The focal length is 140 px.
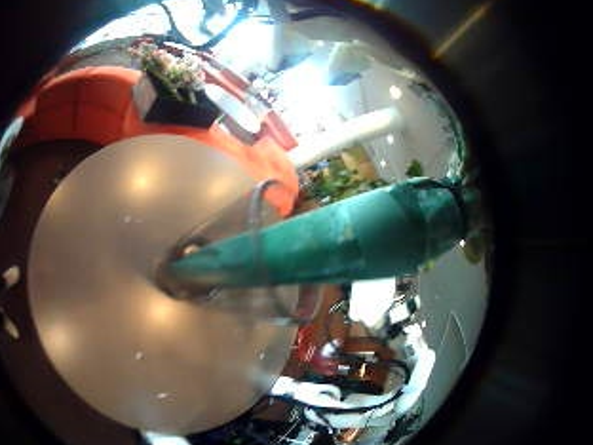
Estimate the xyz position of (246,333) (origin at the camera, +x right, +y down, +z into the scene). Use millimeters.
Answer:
(-113, 298, 293)

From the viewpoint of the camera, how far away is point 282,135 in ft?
10.84

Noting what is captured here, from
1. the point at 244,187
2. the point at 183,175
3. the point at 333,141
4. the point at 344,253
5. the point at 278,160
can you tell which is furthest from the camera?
the point at 333,141

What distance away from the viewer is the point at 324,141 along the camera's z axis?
297.8cm

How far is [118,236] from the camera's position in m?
0.11

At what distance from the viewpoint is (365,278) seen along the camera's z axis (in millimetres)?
87

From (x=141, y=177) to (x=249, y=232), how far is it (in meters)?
0.31

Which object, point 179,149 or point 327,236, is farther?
point 179,149

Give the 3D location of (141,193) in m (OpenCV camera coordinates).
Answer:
(-0.286, -0.077, 0.167)

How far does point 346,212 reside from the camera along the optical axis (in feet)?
0.29

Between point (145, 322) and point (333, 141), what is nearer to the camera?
point (145, 322)

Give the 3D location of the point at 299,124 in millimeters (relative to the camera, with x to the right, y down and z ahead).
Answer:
(310, -3063, 4221)

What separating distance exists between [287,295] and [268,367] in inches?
17.69

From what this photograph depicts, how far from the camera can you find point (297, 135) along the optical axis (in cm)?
428.7

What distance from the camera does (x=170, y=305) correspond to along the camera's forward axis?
0.508 feet

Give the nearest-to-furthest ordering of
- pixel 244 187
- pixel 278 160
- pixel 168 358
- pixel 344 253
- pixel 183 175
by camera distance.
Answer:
pixel 344 253
pixel 168 358
pixel 183 175
pixel 244 187
pixel 278 160

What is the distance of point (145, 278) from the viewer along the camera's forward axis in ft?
0.43

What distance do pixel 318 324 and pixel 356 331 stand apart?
5.77 metres

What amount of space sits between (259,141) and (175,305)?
8.491 feet

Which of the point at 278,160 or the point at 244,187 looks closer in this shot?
the point at 244,187

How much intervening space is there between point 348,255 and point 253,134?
362.0cm

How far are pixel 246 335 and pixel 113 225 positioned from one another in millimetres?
408

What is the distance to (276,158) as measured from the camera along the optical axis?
2.15m
